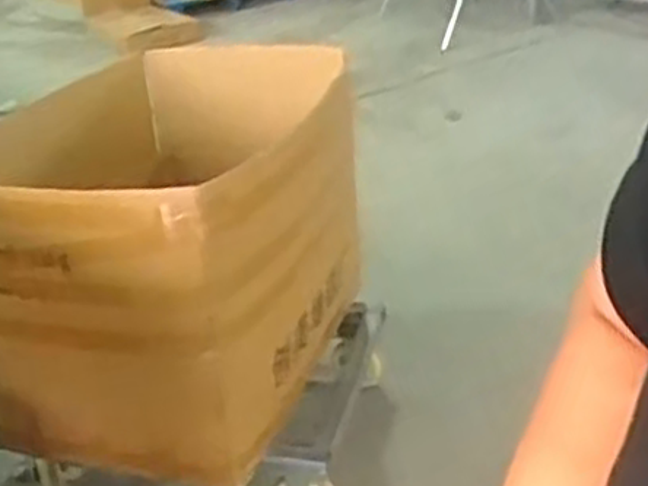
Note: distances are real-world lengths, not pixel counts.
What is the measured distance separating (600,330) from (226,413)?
141.1cm

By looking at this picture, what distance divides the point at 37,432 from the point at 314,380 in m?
0.578

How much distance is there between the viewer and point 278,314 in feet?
5.780

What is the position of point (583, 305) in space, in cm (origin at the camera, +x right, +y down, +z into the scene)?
(10.6, 2.6, 41.4)

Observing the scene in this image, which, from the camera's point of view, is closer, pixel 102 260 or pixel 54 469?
pixel 102 260

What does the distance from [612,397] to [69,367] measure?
1418 mm

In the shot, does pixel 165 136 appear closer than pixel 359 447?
No

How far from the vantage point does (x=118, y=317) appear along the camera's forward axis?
1.532 m

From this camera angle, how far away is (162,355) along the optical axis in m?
1.589

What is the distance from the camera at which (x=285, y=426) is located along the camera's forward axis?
1.924 meters

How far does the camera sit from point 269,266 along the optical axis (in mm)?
1675

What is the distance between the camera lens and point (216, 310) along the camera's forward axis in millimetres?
1587

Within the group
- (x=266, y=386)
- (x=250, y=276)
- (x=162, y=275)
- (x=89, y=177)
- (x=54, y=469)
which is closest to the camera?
(x=162, y=275)

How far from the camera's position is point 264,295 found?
1696 mm

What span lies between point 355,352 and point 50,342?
83.8cm

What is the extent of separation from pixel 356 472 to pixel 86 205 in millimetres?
998

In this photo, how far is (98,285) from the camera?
1535 millimetres

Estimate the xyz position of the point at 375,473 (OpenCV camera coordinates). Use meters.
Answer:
(0.115, 0.525, 2.214)

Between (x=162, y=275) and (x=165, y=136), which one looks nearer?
(x=162, y=275)

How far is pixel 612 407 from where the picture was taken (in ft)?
1.227

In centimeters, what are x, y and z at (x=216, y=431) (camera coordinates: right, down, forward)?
(-19.7, 34.6, 174.9)

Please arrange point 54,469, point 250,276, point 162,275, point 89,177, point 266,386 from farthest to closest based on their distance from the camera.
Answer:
point 89,177, point 54,469, point 266,386, point 250,276, point 162,275

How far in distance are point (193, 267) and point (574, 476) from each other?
1178 mm
